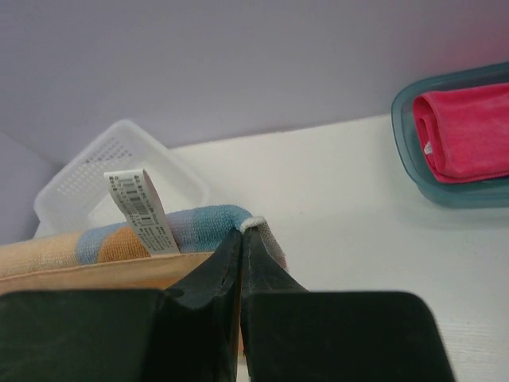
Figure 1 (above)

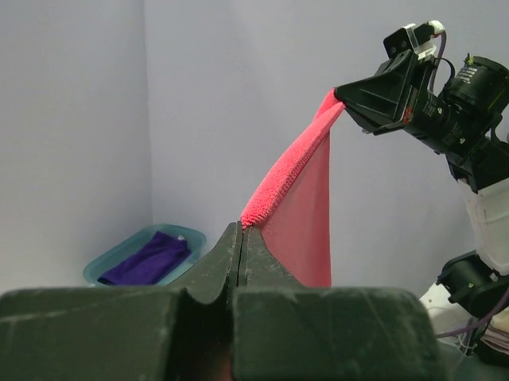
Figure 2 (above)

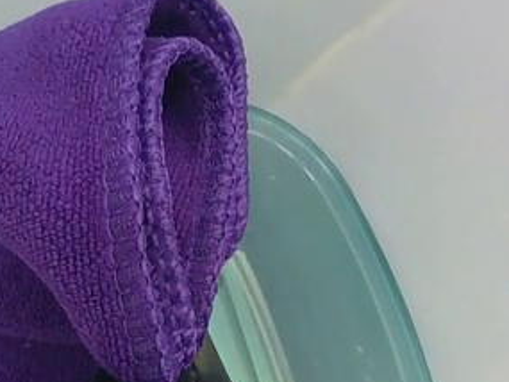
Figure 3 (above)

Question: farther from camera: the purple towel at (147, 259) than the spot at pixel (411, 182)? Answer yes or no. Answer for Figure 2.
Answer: Yes.

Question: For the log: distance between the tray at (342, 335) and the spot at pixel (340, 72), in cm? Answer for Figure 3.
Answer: 14.8

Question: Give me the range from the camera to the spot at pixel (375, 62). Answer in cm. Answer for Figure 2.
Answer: 72.9

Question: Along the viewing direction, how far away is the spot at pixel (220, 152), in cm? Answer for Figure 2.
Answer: 95.7

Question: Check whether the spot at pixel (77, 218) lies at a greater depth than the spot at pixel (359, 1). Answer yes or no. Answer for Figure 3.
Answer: No.

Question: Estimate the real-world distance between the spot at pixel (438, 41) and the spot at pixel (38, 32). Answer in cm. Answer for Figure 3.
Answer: 27.4

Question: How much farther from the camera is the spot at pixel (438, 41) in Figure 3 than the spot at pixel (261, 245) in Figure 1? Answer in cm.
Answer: 24.2

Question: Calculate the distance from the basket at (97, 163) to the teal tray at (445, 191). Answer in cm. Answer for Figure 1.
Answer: 68.2

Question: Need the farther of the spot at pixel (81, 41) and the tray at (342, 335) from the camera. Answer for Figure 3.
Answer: tray at (342, 335)

